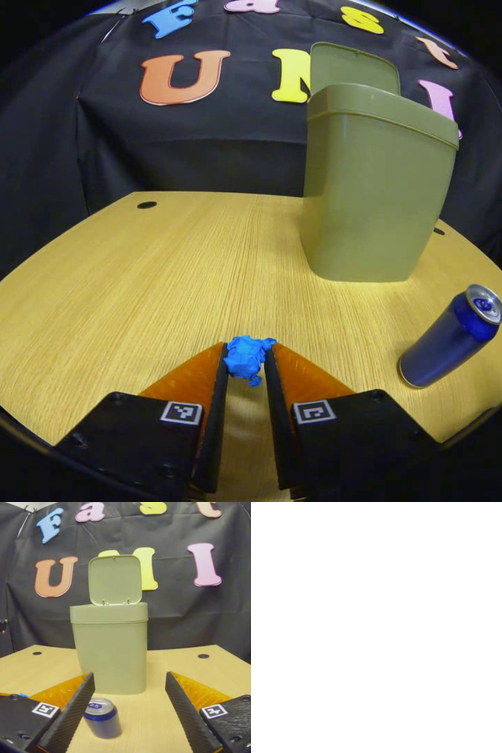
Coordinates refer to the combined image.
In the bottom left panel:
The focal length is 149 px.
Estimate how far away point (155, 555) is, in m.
0.829
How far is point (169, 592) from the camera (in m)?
0.813
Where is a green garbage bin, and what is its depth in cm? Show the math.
Position in the image: (110, 652)
Edge pixels: (72, 627), (147, 622)
Apparent size = √((147 - 72)² + (627 - 622)²) = 75 px
True size ≈ 18.1 cm
Distance from the camera = focal length · true size / apparent size = 149 · 18.1 / 75 = 36.0 cm
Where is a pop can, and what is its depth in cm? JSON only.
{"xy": [102, 717], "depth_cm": 17.2}
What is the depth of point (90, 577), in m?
0.518
